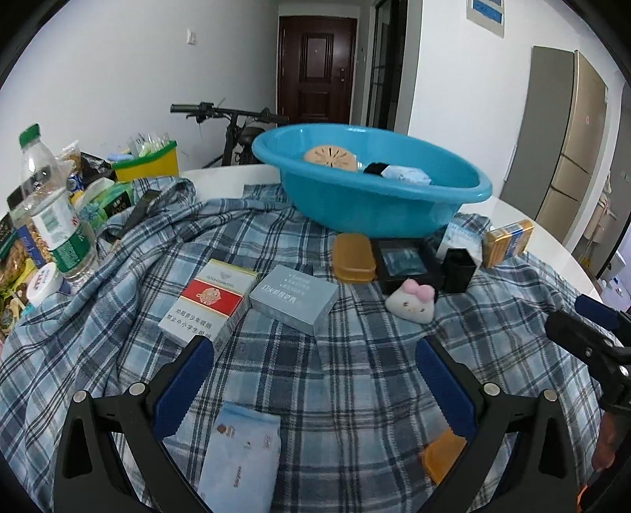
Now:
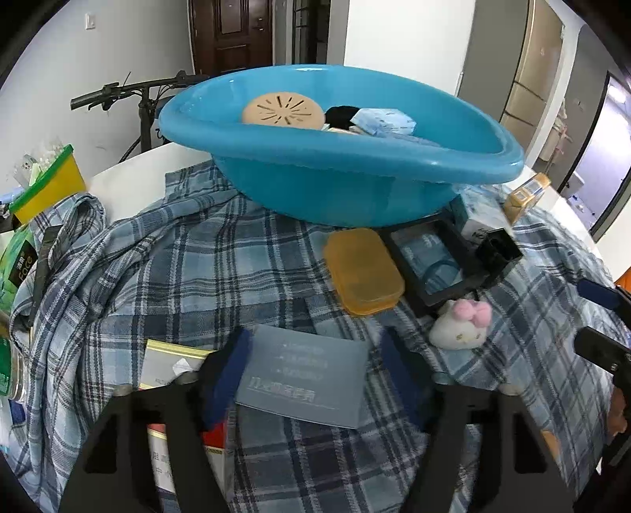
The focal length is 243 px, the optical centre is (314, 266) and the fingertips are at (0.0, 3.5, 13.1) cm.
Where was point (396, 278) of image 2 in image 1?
[372, 263]
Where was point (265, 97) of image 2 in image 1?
[321, 147]
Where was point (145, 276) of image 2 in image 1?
[221, 230]
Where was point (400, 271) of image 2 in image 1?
[375, 259]
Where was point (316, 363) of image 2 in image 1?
[304, 287]
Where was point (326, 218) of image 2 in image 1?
[342, 227]
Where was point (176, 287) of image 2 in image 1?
[238, 241]
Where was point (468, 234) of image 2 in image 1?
[440, 254]
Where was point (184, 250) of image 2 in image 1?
[249, 225]
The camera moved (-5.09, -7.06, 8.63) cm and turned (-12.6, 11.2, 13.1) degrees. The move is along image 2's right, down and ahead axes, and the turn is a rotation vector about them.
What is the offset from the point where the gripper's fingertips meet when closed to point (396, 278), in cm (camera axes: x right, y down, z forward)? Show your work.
Same point in image 1: (372, 263)
Lens distortion: small
With the camera's turn undone = (372, 263) rotated by (12.6, -11.2, -13.1) degrees = (316, 202)
Disparity in x = 316 − 396 = -80 px
Pixels from centre = 316 − 314 = 2 px
Depth = (focal length × move right − pixels from centre × move ahead) / disparity = (243 × (-5.09) − 2 × 8.63) / (-80) = (-1236.87 − 17.26) / (-80) = -1254.13 / (-80) = 15.7 cm
Right of the camera ≈ 5.5 cm
Down from the camera ≈ 0.8 cm
From the fingertips = (right, down, depth) − fingertips = (5.5, 0.8, 15.7) − (0.0, 3.5, 13.1) = (5.5, -2.7, 2.6) cm
Between the fingers? no
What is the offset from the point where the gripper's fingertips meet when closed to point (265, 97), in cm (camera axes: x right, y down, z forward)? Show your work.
Same point in image 1: (321, 147)
Lens distortion: too large to triangulate
Depth by eye ≈ 19.9 cm
Right of the camera ≈ -5.0 cm
Down from the camera ≈ -17.2 cm
From the fingertips = (right, down, depth) − fingertips = (-5.0, -17.2, 19.9) − (0.0, 3.5, 13.1) = (-5.0, -20.7, 6.8) cm
Between the fingers? no
